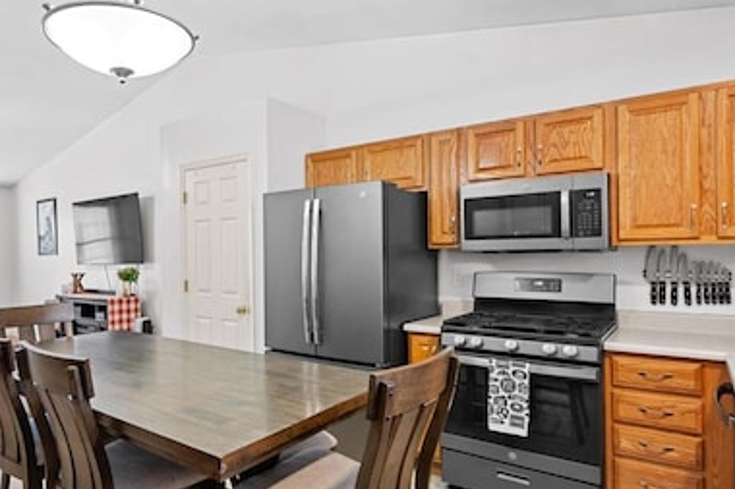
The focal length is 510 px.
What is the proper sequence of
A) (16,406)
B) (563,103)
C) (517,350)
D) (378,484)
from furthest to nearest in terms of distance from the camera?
(563,103), (517,350), (16,406), (378,484)

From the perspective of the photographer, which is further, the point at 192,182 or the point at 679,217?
the point at 192,182

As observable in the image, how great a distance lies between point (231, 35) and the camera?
3808mm

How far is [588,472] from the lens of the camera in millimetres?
2632

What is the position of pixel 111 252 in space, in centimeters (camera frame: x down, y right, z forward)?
(8, -286, 524)

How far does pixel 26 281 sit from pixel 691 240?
808 cm

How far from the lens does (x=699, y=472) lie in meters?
2.51

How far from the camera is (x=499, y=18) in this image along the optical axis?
3.27 m

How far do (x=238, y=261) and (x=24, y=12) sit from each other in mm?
2499

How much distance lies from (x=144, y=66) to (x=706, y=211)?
2.63 m

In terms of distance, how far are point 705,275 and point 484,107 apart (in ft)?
5.02

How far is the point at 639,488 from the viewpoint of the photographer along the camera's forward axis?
8.55 ft

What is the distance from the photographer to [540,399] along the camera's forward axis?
273 cm

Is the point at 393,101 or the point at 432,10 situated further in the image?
the point at 393,101

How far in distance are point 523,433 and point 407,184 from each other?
1.62m

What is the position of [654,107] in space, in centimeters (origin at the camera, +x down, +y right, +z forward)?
(-68, 138, 289)

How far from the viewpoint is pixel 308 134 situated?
158 inches

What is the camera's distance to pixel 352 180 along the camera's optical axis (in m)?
3.71

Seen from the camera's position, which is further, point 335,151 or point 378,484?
point 335,151

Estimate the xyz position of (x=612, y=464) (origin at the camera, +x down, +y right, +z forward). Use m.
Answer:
(1.04, 1.10, 2.64)

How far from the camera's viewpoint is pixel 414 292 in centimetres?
336

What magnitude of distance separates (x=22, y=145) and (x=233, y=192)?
401 centimetres

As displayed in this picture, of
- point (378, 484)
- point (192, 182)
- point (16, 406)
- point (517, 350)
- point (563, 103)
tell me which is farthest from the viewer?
point (192, 182)
